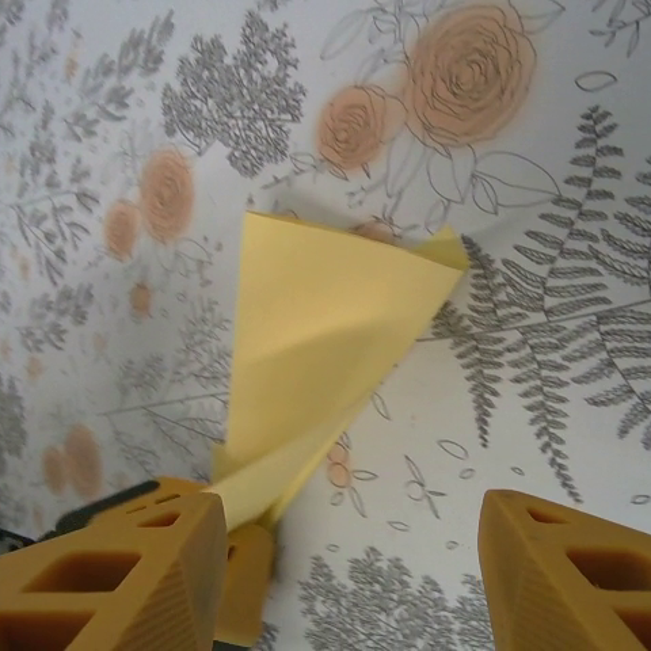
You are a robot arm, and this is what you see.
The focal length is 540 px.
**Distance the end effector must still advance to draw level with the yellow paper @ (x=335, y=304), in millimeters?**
approx. 94 millimeters

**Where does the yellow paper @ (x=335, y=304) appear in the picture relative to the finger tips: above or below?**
above

